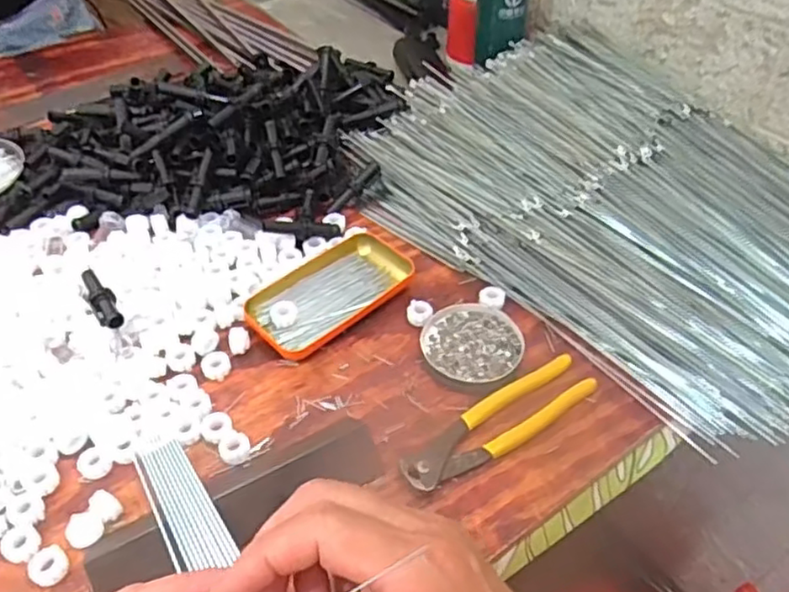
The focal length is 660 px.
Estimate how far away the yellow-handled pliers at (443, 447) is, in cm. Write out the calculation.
Opposite edges: (405, 478), (572, 362)
Real size across the view ≈ 15.0 cm
Size in pixels = sqrt((572 - 405)^2 + (478 - 362)^2) = 203 px
Distance = focal length * real size / size in pixels = 660 * 15.0 / 203 = 48.8 cm
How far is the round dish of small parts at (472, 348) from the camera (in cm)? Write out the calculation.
Opposite edges: (419, 344), (525, 344)
Real size across the view ≈ 8.6 cm
Size in pixels = 525 - 419 = 106 px
Distance = focal length * real size / size in pixels = 660 * 8.6 / 106 = 53.5 cm
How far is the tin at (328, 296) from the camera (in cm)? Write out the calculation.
Opposite edges: (262, 339), (393, 247)
Real size across the view ≈ 14.0 cm
Size in pixels = sqrt((393 - 262)^2 + (339 - 247)^2) = 160 px
Distance = focal length * real size / size in pixels = 660 * 14.0 / 160 = 57.8 cm
